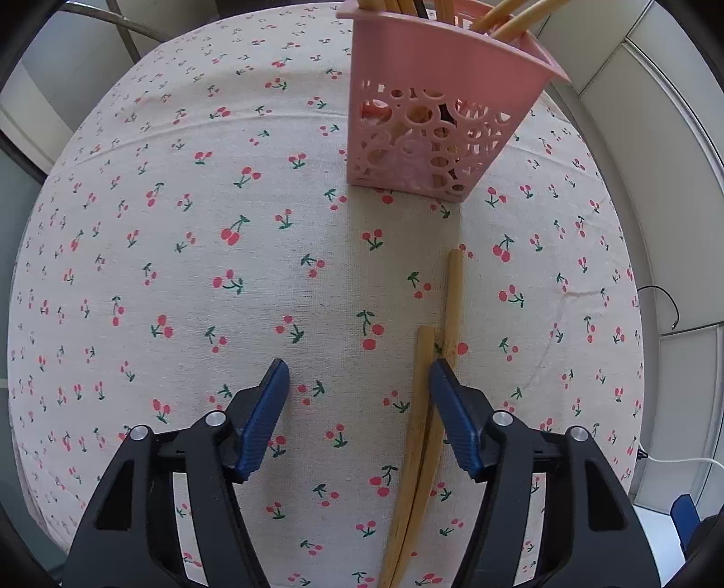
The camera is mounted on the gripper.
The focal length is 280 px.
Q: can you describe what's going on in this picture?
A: an open black gripper with blue fingertips is over a round table covered in a white cloth with a red cherry print. two thin light-brown sticks lie side by side on the cloth, and a pink holder with cut-out holes stands behind them with more sticks in it.
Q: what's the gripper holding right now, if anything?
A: nothing, the jaws are open
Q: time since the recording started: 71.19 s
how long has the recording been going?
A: it's been going for 71.19 s.
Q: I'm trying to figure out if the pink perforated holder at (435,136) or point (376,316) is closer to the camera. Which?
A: The pink perforated holder at (435,136).
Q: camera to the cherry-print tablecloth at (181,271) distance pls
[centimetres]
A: Around 13.0 centimetres.
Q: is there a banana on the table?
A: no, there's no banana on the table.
